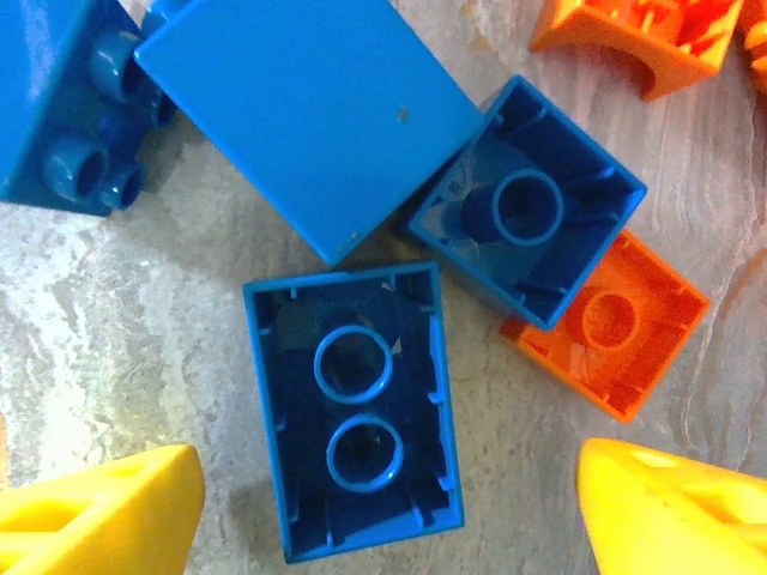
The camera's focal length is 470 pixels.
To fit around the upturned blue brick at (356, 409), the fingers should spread 3.1 cm.
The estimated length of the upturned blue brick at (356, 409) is 4.7 cm.
